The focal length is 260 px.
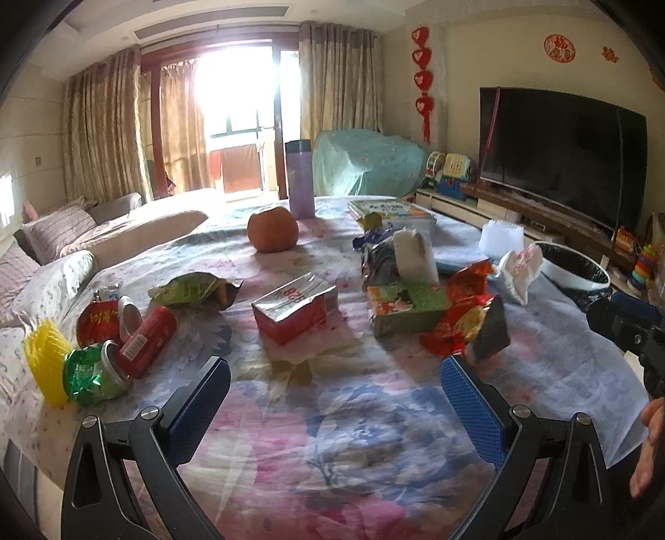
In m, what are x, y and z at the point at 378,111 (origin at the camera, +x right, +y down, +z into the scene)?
(0.509, -2.066, 2.549)

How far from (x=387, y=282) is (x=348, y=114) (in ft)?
9.333

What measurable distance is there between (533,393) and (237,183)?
407.8 cm

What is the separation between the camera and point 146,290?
374 millimetres

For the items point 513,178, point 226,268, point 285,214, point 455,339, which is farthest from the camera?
point 513,178

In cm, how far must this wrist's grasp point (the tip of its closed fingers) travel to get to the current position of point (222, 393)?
6.0

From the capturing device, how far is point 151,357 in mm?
239

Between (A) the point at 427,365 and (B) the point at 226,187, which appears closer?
(A) the point at 427,365

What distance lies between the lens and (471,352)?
0.197 metres

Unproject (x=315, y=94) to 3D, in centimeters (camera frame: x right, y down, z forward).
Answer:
(-21.9, -201.4, 217.9)

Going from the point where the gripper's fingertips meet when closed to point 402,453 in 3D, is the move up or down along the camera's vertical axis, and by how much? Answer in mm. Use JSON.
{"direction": "down", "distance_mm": 94}

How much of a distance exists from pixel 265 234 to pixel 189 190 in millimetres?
3701

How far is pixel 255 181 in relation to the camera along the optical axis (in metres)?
3.591

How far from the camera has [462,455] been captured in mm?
153

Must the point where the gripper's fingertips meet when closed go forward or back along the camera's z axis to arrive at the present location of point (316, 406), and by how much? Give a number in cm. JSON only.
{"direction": "forward", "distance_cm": 7.6}

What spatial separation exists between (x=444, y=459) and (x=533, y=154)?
1.787 m

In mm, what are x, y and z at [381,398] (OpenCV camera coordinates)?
(40, 100, 212)

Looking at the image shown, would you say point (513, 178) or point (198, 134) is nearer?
point (513, 178)

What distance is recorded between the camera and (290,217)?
0.495m

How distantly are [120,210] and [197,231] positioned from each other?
2.036 m

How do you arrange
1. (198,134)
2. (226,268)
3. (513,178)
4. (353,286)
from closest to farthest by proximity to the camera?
(353,286) < (226,268) < (513,178) < (198,134)

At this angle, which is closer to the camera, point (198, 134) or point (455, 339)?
point (455, 339)

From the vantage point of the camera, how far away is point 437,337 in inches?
9.89

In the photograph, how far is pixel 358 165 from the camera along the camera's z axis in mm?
1962

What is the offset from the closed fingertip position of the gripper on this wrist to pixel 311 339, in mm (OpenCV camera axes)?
(-27, 25, 152)

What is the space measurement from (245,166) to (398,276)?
12.729 feet

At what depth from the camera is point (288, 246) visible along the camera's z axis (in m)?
0.494
